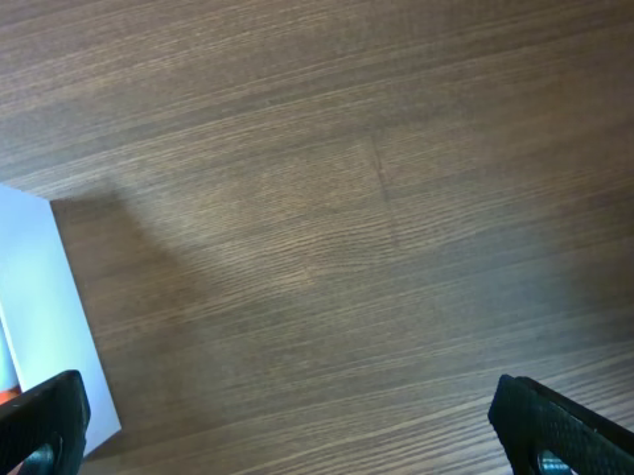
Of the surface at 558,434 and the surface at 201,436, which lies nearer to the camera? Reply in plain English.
The surface at 558,434 is the nearer one.
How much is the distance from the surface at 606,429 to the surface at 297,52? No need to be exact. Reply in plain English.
roughly 350 mm
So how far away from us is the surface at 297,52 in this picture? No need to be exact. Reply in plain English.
I'd estimate 359 mm.
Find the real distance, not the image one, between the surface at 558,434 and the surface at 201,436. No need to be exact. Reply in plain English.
Looks like 297 mm.
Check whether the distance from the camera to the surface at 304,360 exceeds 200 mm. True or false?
True
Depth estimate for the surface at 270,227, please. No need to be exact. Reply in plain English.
Roughly 339 mm from the viewpoint.
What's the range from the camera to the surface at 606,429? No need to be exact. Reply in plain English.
The surface at 606,429 sits about 70 mm away.
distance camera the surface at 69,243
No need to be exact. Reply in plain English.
About 334 mm from the camera.
